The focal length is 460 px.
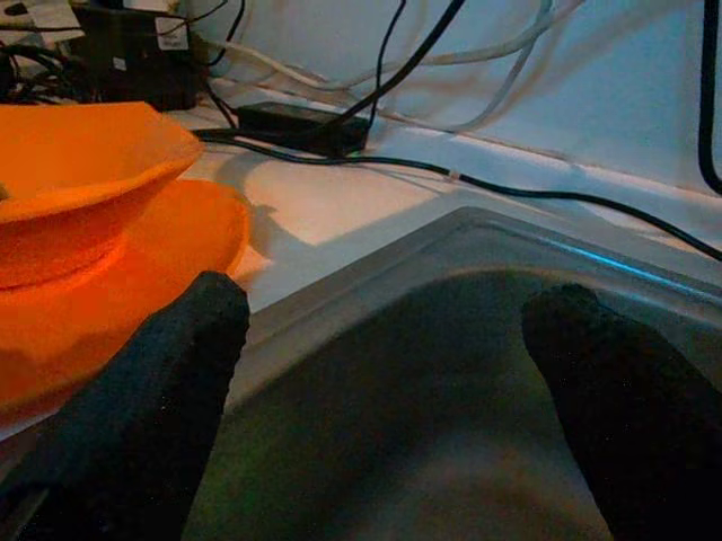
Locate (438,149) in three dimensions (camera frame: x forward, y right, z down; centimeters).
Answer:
(41.7, 7.1, -10.6)

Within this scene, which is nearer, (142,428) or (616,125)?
(142,428)

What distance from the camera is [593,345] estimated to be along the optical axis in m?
0.081

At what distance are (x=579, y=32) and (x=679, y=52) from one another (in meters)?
0.063

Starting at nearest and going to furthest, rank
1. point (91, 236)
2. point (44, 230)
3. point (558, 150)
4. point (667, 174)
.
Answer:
point (44, 230)
point (91, 236)
point (667, 174)
point (558, 150)

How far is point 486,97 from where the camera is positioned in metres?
0.377

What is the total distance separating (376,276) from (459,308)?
5.7cm

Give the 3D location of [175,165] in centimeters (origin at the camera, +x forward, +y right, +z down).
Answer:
(18.4, -7.5, -4.0)

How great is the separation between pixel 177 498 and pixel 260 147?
0.399m

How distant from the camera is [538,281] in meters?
0.282

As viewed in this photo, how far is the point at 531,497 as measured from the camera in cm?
31.2

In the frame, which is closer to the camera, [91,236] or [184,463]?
[184,463]

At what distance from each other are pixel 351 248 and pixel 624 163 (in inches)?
8.53

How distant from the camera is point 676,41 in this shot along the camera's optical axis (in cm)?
28.4

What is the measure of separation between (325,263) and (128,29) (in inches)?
16.55

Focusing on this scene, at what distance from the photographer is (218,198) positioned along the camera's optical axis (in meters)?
0.284

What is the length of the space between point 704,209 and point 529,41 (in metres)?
0.166

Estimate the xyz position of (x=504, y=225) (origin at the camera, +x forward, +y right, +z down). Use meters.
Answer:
(0.326, 0.103, -0.028)

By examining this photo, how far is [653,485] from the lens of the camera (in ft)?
0.226

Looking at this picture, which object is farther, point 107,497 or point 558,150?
point 558,150

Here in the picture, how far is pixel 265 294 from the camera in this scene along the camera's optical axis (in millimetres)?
231

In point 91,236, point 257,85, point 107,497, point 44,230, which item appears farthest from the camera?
point 257,85

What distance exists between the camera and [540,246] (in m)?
0.306
